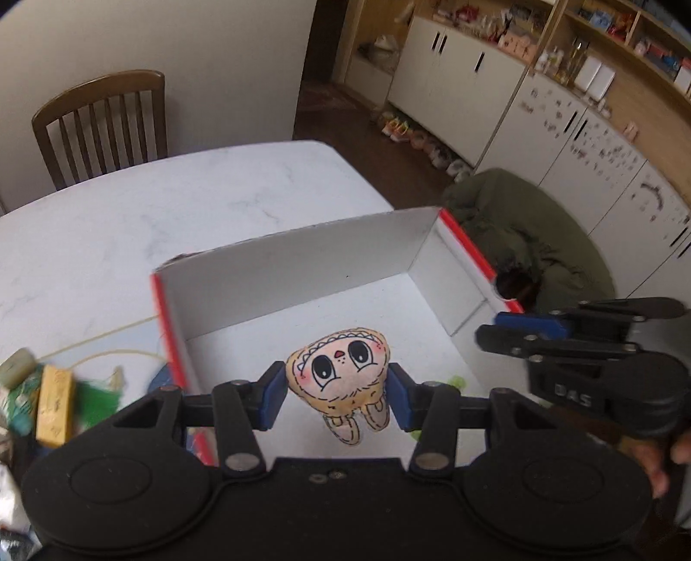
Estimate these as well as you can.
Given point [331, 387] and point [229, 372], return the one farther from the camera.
point [229, 372]
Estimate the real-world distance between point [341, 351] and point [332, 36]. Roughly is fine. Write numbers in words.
three hundred eight centimetres
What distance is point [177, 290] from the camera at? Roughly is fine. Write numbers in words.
twenty-three centimetres
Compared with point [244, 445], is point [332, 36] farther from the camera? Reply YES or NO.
YES
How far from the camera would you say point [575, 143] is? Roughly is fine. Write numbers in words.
one hundred seventeen centimetres
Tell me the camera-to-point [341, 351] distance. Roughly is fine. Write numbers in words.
fourteen centimetres
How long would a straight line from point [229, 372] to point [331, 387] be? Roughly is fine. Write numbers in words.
seventeen centimetres
